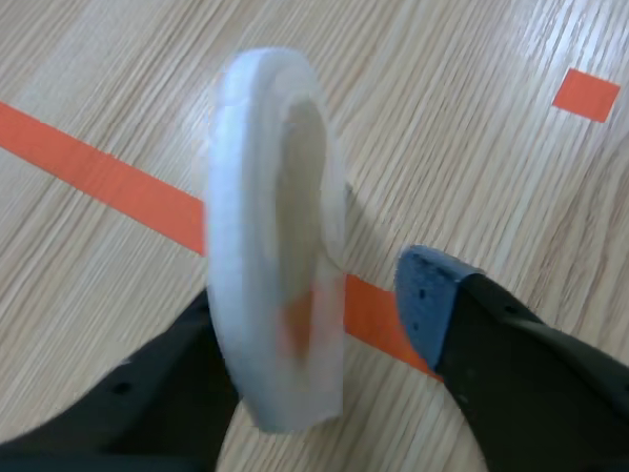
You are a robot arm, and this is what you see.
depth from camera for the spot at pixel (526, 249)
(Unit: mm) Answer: 147 millimeters.
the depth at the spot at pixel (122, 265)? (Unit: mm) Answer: 170 millimeters.
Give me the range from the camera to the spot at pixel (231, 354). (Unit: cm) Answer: 8 centimeters.
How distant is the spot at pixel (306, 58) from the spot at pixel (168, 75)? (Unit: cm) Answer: 7 centimeters.
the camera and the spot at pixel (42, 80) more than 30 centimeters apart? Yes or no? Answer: No.
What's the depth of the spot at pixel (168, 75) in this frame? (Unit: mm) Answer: 200 millimeters.
